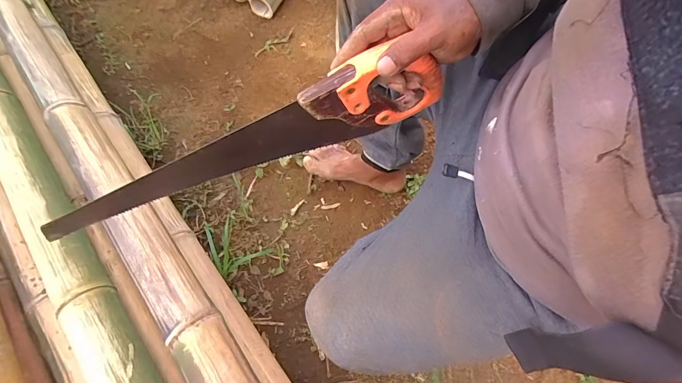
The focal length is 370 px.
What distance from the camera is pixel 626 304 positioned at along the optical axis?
0.20 m

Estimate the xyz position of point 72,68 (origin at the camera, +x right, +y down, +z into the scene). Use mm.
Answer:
(-639, -292, 876)

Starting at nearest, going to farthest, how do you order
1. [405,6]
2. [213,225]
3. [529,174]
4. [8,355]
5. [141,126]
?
[529,174], [405,6], [8,355], [213,225], [141,126]

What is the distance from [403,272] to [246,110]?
66.2 centimetres

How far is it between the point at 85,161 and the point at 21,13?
52.7 centimetres

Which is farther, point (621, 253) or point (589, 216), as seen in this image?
point (589, 216)

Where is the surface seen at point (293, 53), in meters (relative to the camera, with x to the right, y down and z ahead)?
(-0.132, -0.379, 1.013)

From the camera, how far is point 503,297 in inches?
16.41

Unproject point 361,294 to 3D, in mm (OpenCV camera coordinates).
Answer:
(25, 126, 448)

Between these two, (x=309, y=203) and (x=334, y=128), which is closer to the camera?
(x=334, y=128)

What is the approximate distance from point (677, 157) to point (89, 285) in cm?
63.9

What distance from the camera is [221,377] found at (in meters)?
0.47

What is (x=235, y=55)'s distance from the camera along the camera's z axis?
3.394 ft

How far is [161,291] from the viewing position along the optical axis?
529mm

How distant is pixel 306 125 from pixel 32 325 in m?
0.54

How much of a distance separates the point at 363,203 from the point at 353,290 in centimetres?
38.0

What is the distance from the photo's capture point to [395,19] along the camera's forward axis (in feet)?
1.13

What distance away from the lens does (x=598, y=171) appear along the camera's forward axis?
0.21m

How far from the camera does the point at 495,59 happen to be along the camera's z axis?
1.347ft

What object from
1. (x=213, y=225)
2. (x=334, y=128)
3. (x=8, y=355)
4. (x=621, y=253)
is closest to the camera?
(x=621, y=253)

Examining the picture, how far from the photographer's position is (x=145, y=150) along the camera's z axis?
2.853ft

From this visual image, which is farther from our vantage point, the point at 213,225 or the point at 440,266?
the point at 213,225

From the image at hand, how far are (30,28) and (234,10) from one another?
50.8 cm
